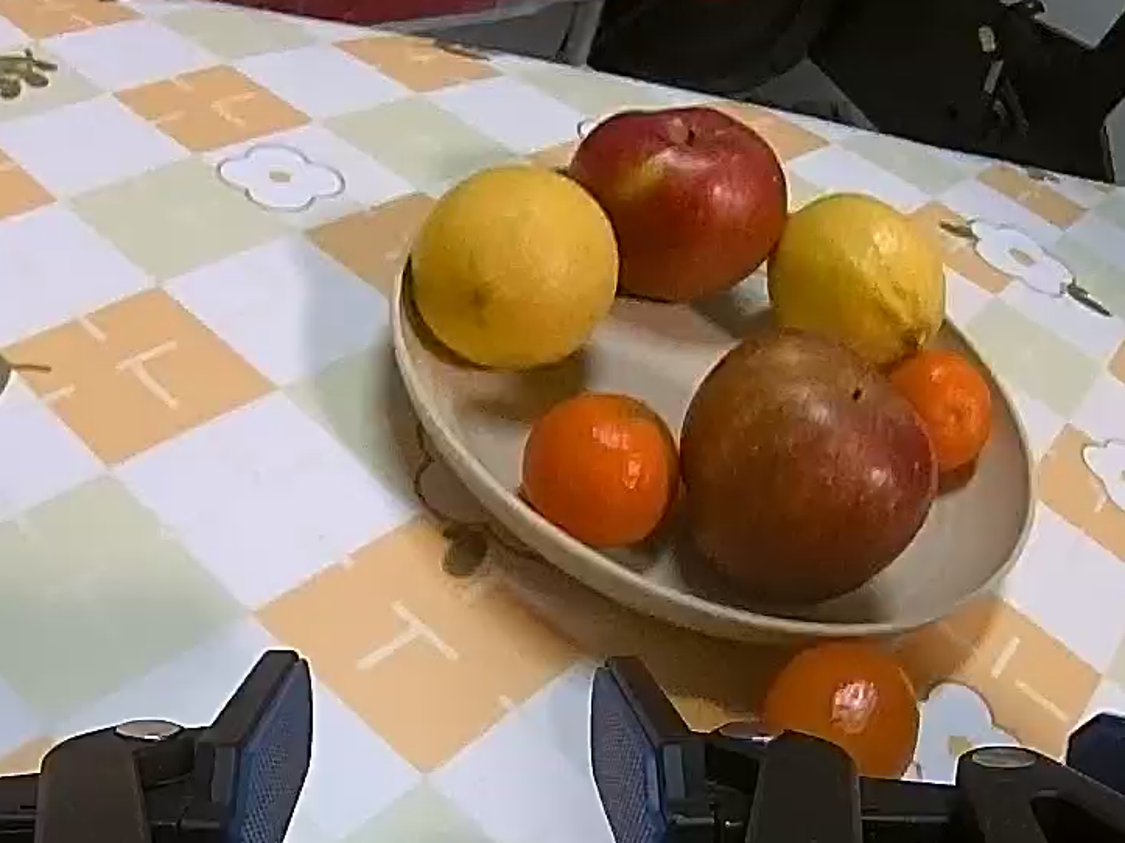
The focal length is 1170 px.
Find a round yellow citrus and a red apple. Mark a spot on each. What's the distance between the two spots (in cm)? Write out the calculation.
Round yellow citrus: at (515, 249), depth: about 30.1 cm
Red apple: at (688, 185), depth: about 33.6 cm
Gap across the image: about 5.9 cm
Depth gap = 33.6 - 30.1 = 3.5 cm
Straight-line distance = sqrt(gap across the image^2 + depth gap^2) = sqrt(5.9^2 + 3.5^2) = 6.9 cm
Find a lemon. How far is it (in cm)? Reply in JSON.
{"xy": [853, 263], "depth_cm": 33.0}
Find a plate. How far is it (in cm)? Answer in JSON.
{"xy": [654, 355], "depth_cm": 35.3}
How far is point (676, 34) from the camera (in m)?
1.44
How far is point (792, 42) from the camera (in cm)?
134.3
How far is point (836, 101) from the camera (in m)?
1.43
